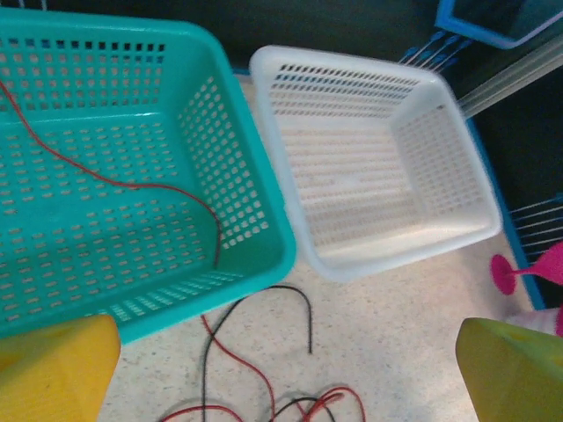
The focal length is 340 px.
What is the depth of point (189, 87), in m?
0.36
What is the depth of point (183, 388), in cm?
32.4
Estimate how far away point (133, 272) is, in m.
0.33
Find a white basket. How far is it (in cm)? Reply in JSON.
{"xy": [383, 180], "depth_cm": 54.1}
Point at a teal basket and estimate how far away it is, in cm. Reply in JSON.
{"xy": [137, 98], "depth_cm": 36.9}
